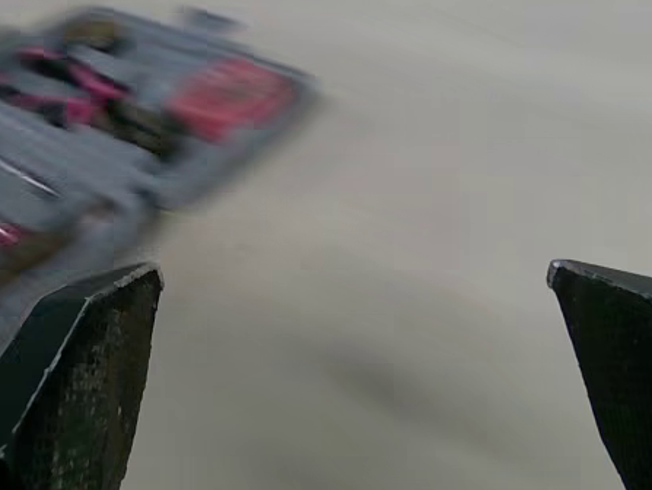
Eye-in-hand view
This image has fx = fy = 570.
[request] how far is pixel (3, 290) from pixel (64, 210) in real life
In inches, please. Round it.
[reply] 2
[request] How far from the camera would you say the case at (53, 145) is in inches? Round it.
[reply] 11
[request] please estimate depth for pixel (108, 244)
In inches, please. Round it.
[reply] 9
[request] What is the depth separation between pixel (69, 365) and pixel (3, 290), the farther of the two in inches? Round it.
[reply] 6
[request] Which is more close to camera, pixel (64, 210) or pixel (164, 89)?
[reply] pixel (64, 210)
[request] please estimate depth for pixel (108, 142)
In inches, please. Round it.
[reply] 11
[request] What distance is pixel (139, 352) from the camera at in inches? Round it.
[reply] 3
